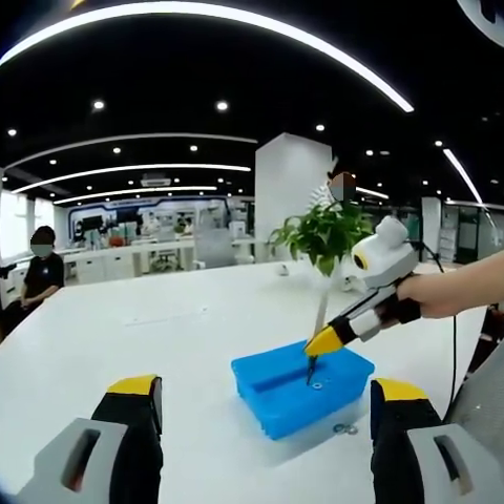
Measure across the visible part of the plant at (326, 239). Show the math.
Physical span ≈ 21.1 cm
Edge pixels: (302, 215), (344, 257)
Span in the image = √((344 − 302)² + (257 − 215)²) = 59 px
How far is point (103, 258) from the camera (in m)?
1.99
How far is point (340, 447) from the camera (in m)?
0.18
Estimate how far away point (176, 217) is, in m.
4.86
